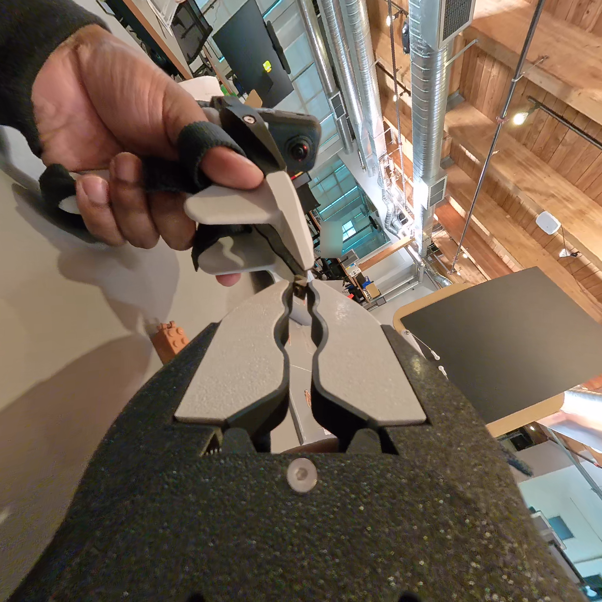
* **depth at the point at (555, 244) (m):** 3.6
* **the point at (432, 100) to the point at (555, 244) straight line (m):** 2.7
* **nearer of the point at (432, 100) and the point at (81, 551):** point at (81, 551)
